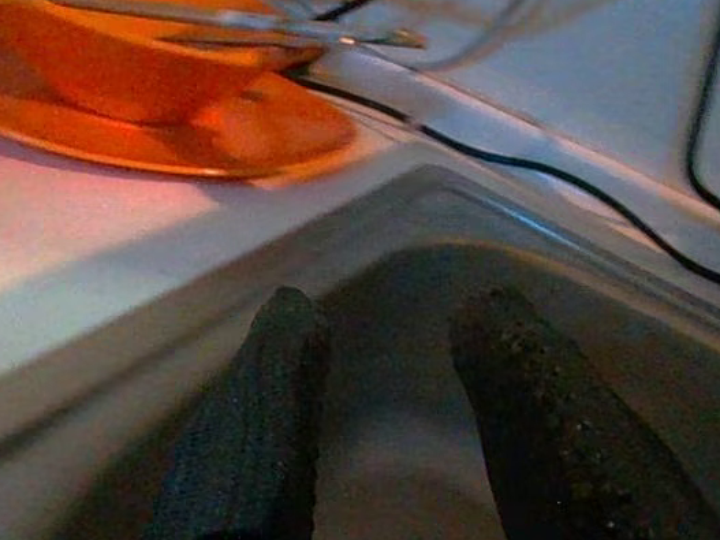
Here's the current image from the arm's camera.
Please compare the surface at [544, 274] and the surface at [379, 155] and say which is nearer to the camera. It's the surface at [544, 274].
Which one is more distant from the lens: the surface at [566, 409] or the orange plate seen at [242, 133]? My answer is the orange plate seen at [242, 133].
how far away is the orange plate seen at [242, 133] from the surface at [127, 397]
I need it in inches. Approximately 7.4 in.
